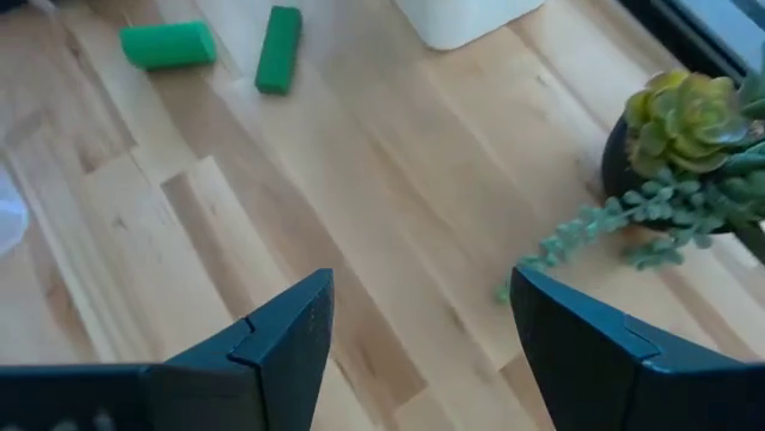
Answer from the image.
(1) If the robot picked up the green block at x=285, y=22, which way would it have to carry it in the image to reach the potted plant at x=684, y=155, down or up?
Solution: down
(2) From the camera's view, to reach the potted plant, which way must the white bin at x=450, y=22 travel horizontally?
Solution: right
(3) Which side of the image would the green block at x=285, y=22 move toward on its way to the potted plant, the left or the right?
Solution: right
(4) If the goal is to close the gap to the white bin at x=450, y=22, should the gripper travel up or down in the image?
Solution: up
